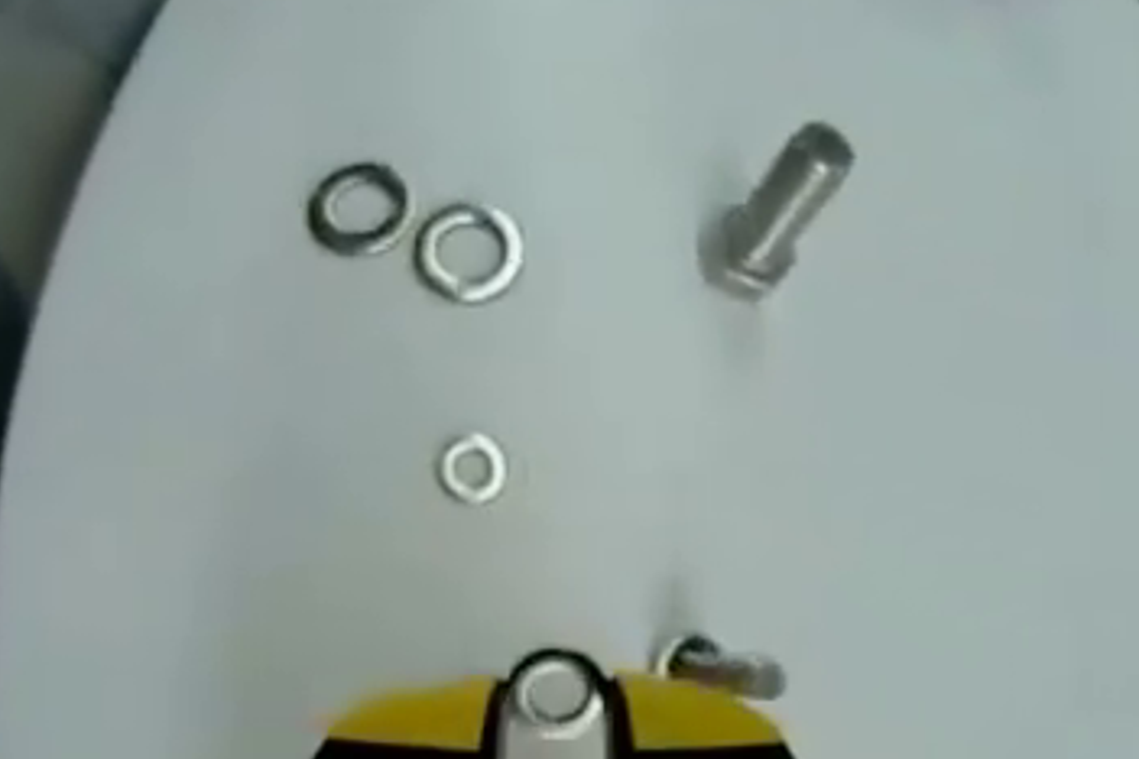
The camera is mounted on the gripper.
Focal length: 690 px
width check, the small washer near (468, 290) vs 2 centimeters: is it wider
1) Yes
2) No
1
How far is the small washer near (468, 290) from where the picture was taken?
1) 12.6 centimeters
2) 34.5 centimeters
3) 20.8 centimeters
3
